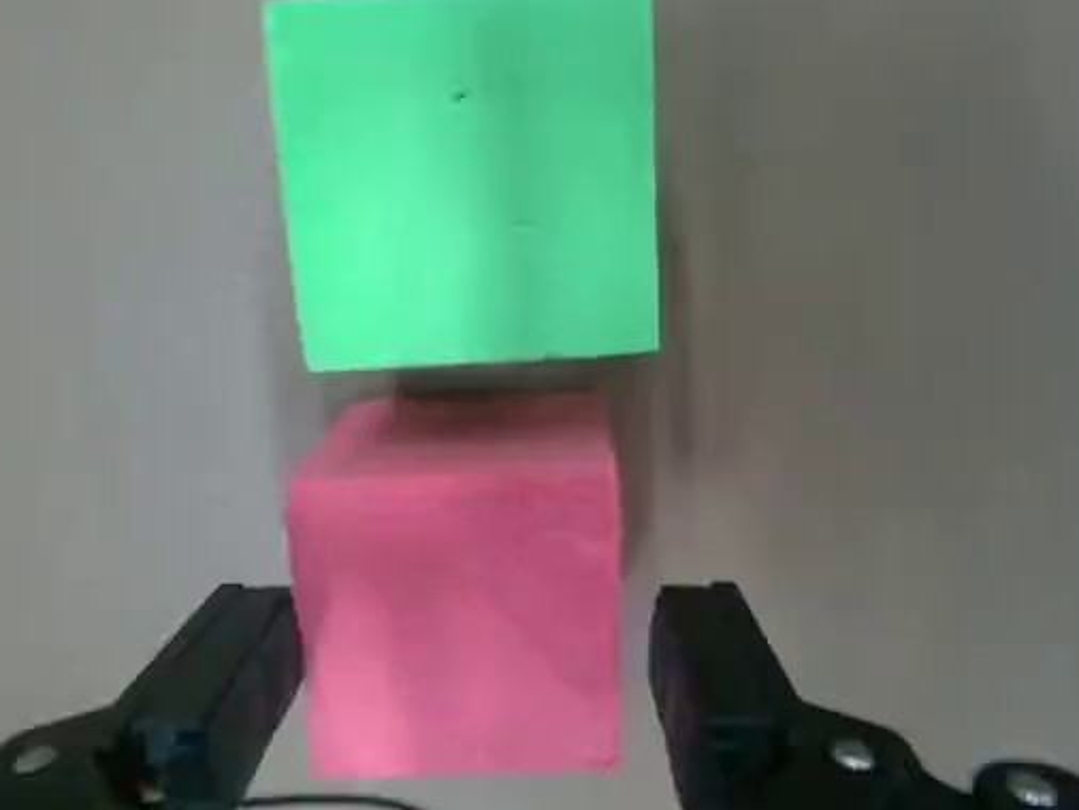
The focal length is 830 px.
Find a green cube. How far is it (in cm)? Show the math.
Position in the image: (465, 128)
Opposite edges: (280, 185), (652, 164)
Span in pixels = √((652 − 280)² + (185 − 164)²) = 373 px
True span ≈ 6.0 cm
Distance = focal length × true span / span in pixels = 830 × 6.0 / 373 = 13.4 cm
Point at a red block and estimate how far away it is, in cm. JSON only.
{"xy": [455, 527], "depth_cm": 14.5}
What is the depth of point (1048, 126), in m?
0.184
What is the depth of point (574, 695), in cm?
15.1
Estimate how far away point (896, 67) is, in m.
0.182
